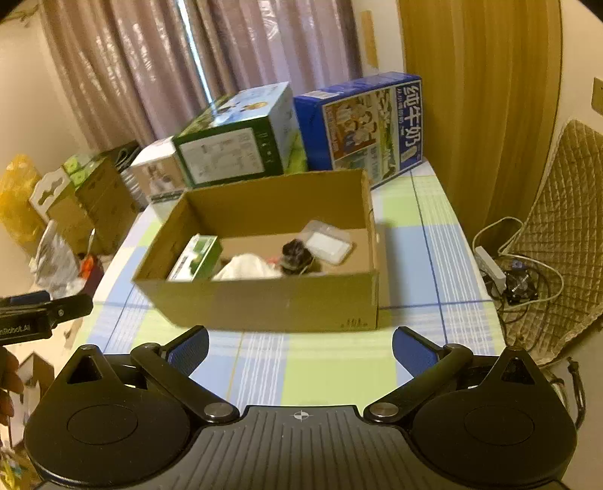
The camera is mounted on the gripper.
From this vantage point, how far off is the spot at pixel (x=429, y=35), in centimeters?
43.4 centimeters.
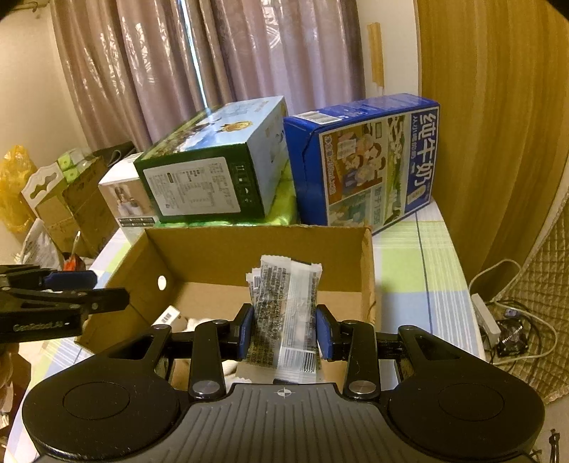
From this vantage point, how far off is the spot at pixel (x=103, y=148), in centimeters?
149.3 centimeters.
